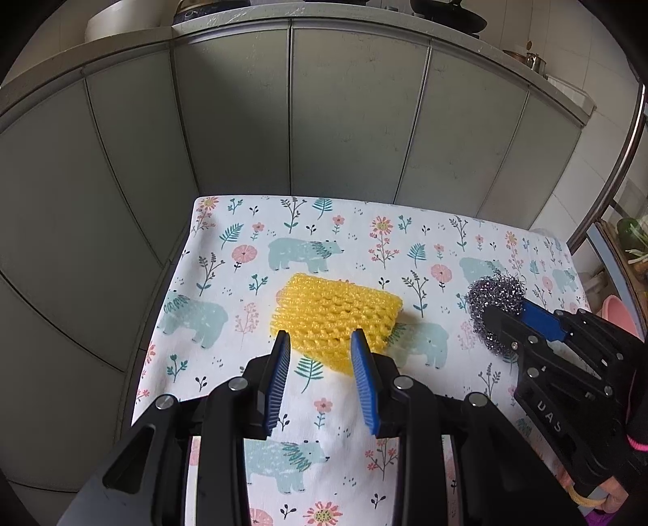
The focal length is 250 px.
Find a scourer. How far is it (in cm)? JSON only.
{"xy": [320, 313], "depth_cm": 15.1}
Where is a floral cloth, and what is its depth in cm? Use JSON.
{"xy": [320, 470], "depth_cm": 11.7}
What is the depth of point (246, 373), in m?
0.085
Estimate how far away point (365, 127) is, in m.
0.683
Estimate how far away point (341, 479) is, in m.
0.114
